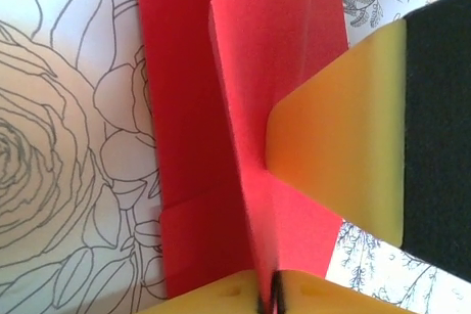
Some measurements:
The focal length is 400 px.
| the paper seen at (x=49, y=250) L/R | Left |
